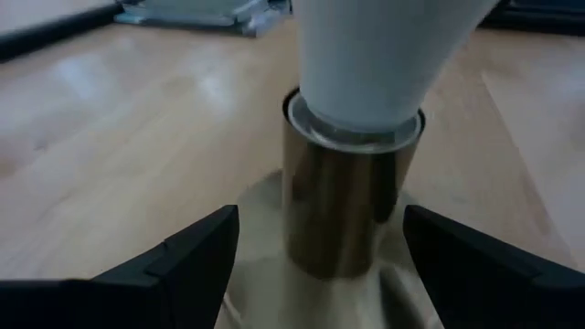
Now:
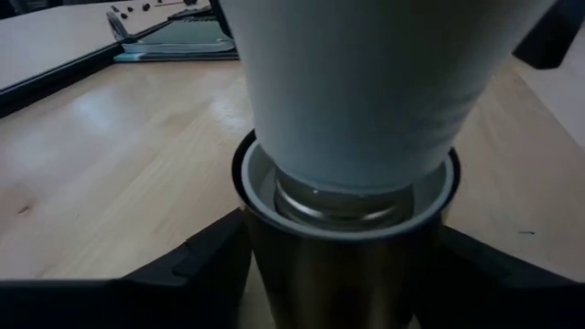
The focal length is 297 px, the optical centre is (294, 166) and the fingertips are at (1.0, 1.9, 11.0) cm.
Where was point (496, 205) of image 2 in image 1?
[442, 178]
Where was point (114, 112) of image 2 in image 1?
[109, 75]
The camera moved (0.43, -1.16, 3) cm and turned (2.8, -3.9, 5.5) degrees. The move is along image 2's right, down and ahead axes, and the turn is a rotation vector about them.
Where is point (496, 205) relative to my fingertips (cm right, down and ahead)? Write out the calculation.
Match in image 1: (442, 178)
Lens distortion: small
With the camera's turn undone = (442, 178) rotated by (-2.8, 3.9, -5.5) degrees = (470, 177)
Shift in y = 177 - 205 = -28 px
Pixels from centre = 177 - 166 = 11 px
Depth = (focal length · move down - pixels from centre · move ahead) / shift = (297 · (-1.16) - 11 · 3) / (-28) = (-344.52 - 33) / (-28) = -377.52 / (-28) = 13.5 cm
Right of the camera = (x - centre x) · depth / focal length = (496 - 294) · 13.5 / 297 = 9.2 cm
Down from the camera = (y - centre y) · depth / focal length = (205 - 166) · 13.5 / 297 = 1.8 cm
From the fingertips = (right, down, depth) - fingertips = (9.2, 1.8, 13.5) - (1.0, 1.9, 11.0) = (8.2, -0.1, 2.5) cm
Is that point where the fingertips would close? no
